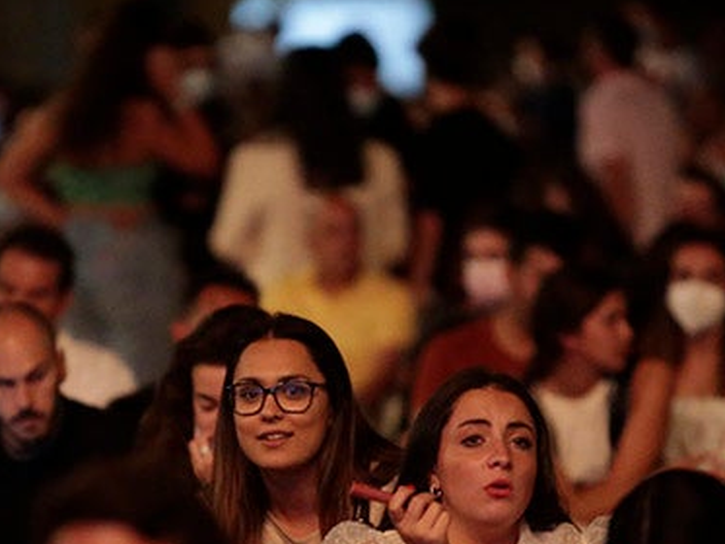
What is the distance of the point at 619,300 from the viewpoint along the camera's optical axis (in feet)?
54.9

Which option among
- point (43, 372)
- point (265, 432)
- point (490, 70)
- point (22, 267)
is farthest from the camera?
point (490, 70)

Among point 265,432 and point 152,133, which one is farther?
point 152,133

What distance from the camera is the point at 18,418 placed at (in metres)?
14.8

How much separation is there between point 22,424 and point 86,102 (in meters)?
6.85

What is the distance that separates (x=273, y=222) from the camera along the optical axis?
863 inches

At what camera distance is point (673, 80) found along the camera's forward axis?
37.0m

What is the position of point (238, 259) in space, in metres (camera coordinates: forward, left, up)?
(21.84, 0.47, 0.05)

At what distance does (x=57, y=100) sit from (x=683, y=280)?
4756mm

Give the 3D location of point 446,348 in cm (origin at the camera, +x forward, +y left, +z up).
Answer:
(1819, -26, -24)

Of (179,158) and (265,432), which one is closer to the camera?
(265,432)

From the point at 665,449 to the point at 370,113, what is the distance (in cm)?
925

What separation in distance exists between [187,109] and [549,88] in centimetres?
1185

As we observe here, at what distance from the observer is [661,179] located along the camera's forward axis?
2681 centimetres

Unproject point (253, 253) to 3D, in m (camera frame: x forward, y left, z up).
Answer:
(21.98, 0.41, 0.07)

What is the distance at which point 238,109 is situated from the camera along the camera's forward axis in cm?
3446

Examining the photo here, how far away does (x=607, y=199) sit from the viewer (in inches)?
998

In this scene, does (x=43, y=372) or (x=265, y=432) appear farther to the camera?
(x=43, y=372)

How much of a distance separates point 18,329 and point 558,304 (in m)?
2.49

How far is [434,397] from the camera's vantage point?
1205 cm

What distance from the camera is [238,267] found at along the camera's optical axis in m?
20.4

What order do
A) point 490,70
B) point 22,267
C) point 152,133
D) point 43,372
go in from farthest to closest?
point 490,70 > point 152,133 > point 22,267 > point 43,372

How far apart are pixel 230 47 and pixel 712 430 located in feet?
85.7
